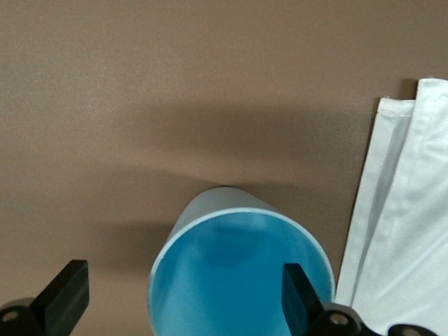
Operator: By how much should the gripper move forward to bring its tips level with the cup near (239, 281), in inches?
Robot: 1.3 inches
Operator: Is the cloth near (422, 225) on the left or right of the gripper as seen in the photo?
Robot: Right
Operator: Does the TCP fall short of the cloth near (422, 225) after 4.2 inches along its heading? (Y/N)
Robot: N
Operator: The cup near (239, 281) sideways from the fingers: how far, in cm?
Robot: Right 3.1 centimeters
